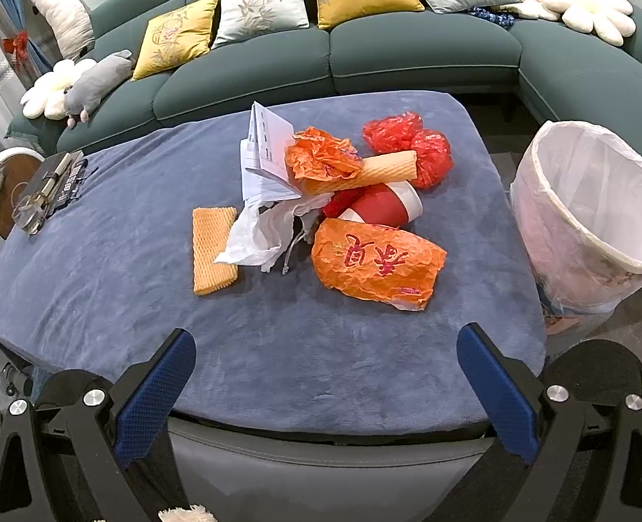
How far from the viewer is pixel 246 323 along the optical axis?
37.2cm

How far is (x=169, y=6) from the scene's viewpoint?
1.151 metres

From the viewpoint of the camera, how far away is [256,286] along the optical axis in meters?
0.397

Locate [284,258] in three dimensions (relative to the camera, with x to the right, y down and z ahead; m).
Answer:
(-0.047, -0.004, 0.413)

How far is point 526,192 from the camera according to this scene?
1.048 feet

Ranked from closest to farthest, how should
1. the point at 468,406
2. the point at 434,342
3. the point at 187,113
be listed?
the point at 468,406
the point at 434,342
the point at 187,113

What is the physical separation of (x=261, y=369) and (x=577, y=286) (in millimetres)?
375

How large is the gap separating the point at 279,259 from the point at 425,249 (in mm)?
185

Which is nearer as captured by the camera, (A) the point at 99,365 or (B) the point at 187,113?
(A) the point at 99,365

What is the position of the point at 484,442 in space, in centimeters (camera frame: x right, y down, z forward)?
(16.0, 18.5, 25.2)

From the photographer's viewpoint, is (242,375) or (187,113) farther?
(187,113)

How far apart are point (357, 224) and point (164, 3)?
70.96 inches

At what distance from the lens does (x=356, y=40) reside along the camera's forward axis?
910 mm

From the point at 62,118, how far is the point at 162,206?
1319 millimetres

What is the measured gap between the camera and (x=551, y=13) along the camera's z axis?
0.827 meters

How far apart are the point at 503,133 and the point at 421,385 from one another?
1199 mm

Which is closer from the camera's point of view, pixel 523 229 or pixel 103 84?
pixel 523 229

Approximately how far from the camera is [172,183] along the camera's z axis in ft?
1.823

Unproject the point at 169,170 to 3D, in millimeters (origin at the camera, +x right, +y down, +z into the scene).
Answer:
(-310, -179, 583)

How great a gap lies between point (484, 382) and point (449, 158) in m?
0.394

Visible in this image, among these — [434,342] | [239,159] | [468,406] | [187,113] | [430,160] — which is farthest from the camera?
[187,113]

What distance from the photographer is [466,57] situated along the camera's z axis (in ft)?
2.751

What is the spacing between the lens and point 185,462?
287 millimetres
